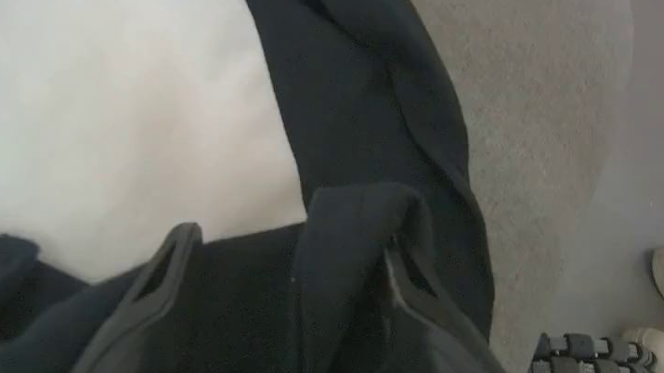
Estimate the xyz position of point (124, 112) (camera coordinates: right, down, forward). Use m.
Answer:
(-0.062, -0.022, 0.132)

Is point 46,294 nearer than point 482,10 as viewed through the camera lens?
Yes

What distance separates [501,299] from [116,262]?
0.135m

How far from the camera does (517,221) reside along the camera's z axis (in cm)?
19.2

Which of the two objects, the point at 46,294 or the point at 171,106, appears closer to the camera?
the point at 46,294

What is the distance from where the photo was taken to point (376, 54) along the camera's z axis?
17.8 cm

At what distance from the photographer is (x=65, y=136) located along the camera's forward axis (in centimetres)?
12.3

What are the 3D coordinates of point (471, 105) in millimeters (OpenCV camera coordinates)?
(60, -35, 202)

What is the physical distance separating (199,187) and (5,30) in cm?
7.4

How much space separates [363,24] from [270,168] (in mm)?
71

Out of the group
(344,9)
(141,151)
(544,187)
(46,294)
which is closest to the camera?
(46,294)

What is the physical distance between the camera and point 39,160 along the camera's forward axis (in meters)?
0.117

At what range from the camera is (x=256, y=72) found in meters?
0.154

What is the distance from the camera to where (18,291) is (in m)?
0.107

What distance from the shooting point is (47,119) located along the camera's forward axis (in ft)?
0.400

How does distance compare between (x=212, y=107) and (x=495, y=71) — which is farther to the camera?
(x=495, y=71)

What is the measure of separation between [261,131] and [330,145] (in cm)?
2.5

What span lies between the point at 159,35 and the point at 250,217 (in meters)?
0.068

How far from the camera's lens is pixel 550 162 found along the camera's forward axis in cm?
21.4

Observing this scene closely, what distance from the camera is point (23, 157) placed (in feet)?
0.381

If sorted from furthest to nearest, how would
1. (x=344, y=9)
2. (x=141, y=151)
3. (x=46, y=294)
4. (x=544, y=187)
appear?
(x=544, y=187) → (x=344, y=9) → (x=141, y=151) → (x=46, y=294)

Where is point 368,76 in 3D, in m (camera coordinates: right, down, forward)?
(0.013, -0.041, 0.173)

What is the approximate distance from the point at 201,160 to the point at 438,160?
0.083 m
